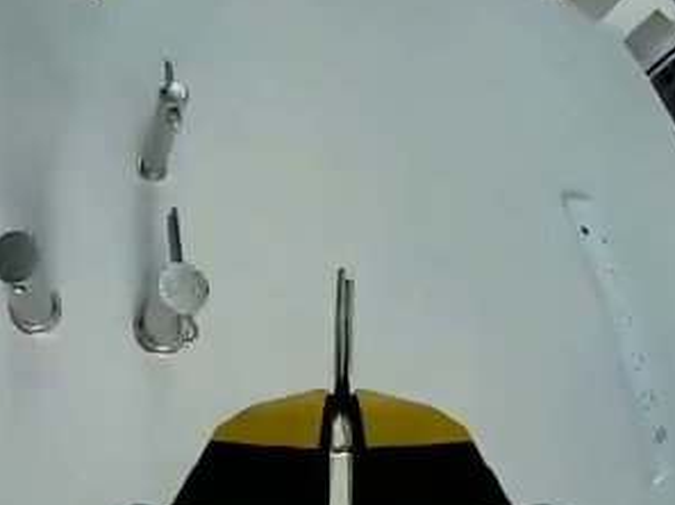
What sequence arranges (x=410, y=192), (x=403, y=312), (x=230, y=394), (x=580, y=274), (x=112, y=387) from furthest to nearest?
(x=580, y=274), (x=410, y=192), (x=403, y=312), (x=230, y=394), (x=112, y=387)

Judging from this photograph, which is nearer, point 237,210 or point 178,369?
point 178,369

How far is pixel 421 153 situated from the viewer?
355mm

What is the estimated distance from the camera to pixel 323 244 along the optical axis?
0.282 metres

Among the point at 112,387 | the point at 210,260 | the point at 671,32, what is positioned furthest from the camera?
the point at 671,32

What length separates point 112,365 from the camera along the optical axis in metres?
0.200

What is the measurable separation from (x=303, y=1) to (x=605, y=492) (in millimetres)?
480

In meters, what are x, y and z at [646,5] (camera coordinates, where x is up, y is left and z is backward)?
(1.615, -2.204, -2.541)

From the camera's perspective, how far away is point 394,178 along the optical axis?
33.1 centimetres

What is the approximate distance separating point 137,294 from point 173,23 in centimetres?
19.6

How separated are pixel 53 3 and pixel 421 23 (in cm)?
34.5

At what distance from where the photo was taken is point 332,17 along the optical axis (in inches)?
14.94

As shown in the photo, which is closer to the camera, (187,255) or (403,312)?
(187,255)

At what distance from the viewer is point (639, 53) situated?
9.713ft

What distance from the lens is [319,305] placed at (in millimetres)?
264

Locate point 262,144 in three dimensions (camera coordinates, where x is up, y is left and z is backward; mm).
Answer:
(66, 46, -289)

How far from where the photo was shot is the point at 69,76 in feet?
0.794

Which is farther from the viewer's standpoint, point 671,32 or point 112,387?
point 671,32

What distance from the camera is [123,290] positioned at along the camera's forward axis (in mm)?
216

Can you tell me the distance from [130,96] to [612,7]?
3390mm

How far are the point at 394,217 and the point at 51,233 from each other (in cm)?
20.9

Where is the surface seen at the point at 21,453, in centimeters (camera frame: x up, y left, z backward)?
(-9.3, 13.2, -16.3)

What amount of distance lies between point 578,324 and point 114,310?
34.2 centimetres
